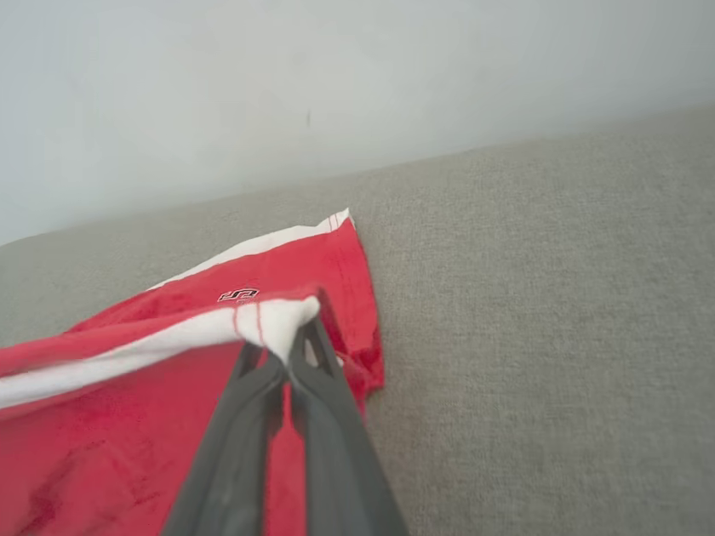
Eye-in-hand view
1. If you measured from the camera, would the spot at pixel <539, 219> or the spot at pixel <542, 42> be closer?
The spot at pixel <539, 219>.
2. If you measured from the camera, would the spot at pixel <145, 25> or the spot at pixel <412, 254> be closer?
The spot at pixel <412, 254>.
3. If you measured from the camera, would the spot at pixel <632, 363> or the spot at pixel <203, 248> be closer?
The spot at pixel <632, 363>.
